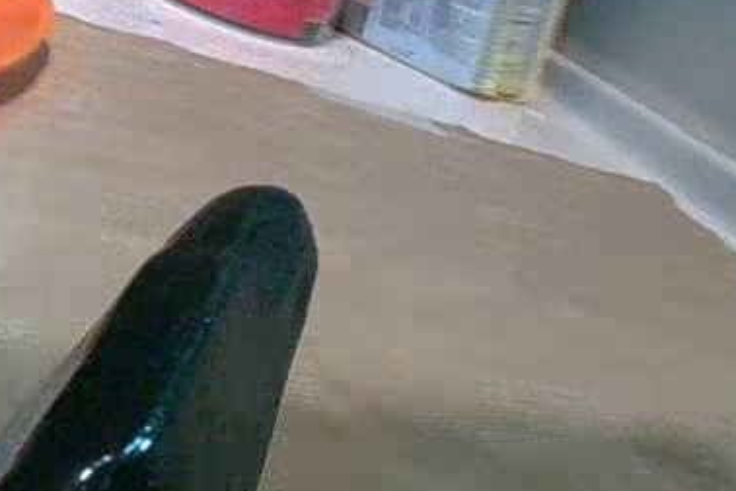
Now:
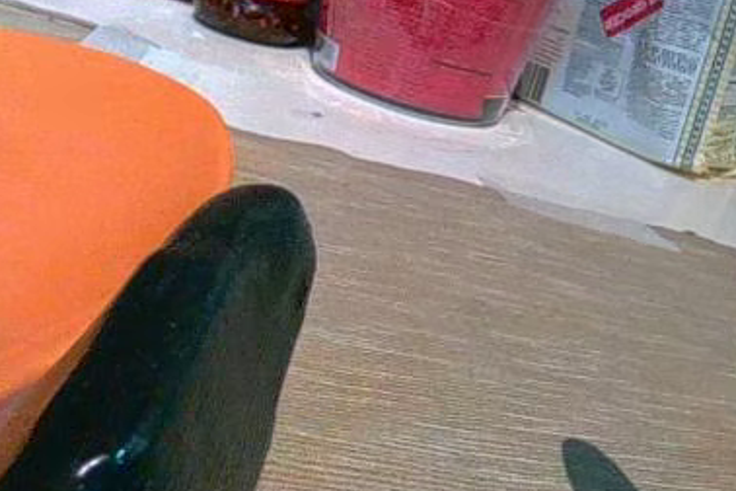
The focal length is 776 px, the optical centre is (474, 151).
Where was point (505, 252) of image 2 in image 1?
[300, 118]
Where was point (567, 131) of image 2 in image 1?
[381, 58]
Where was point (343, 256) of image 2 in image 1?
[169, 104]
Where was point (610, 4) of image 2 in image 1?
out of view
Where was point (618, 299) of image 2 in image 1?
[383, 152]
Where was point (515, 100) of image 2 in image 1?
[339, 32]
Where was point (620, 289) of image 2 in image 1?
[387, 148]
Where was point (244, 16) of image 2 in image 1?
out of view
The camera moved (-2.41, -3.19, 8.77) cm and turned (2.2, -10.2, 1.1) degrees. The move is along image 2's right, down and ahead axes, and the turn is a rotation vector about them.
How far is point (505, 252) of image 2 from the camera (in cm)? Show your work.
In image 1: (300, 118)
Lens distortion: small
Without the rotation = (300, 118) rotated by (-2.2, 10.2, -1.1) degrees = (441, 150)
Parallax in y = 150 - 252 = -102 px
Pixels from centre = 150 - 151 = -1 px
Depth = (focal length * move down - pixels from centre * move ahead) / parallax = (776 * (-3.19) - (-1) * 8.77) / (-102) = (-2475.44 - (-8.77)) / (-102) = -2466.67 / (-102) = 24.2 cm
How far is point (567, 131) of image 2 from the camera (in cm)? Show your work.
In image 1: (381, 58)
Lens distortion: small
Without the rotation = (381, 58) rotated by (-2.2, 10.2, -1.1) degrees = (518, 89)
Parallax in x = 518 - 567 = -49 px
Pixels from centre = 518 - 474 = 44 px
Depth = (focal length * move right - pixels from centre * move ahead) / parallax = (776 * (-2.41) - 44 * 8.77) / (-49) = (-1870.16 - 385.88) / (-49) = -2256.04 / (-49) = 46.0 cm
